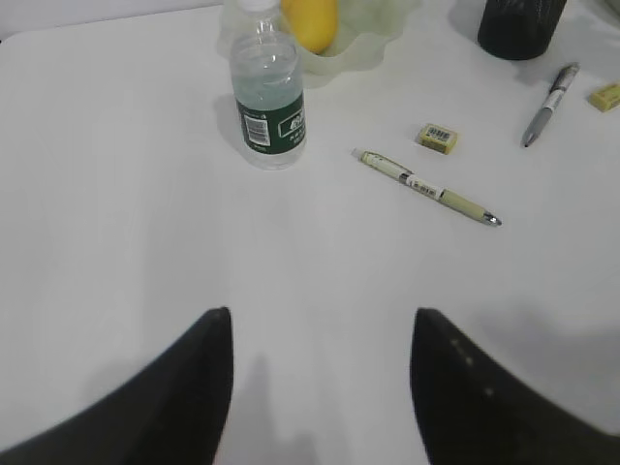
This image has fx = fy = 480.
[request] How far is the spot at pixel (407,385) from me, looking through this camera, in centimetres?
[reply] 33.4 centimetres
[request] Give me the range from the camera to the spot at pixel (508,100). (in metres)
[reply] 0.496 metres
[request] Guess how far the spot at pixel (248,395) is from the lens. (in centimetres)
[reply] 33.4 centimetres
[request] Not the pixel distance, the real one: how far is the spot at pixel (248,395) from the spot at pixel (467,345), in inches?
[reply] 10.5 inches
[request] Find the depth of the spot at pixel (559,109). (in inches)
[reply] 19.1 inches
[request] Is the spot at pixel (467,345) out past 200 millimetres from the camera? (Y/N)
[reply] N
